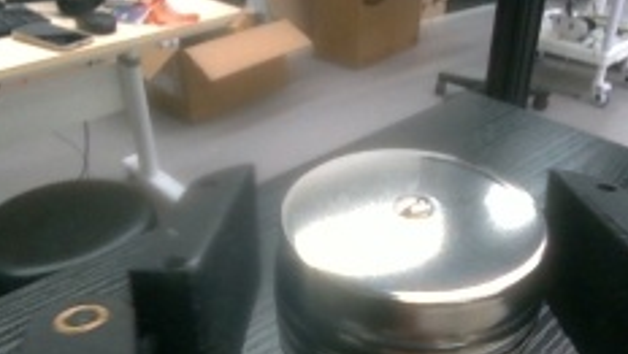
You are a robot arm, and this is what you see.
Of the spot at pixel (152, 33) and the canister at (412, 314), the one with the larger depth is the spot at pixel (152, 33).
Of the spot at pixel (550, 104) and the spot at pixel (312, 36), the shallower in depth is the spot at pixel (550, 104).
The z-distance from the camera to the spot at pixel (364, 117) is 2.3 meters.
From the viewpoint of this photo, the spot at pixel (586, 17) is 2.5 meters away.
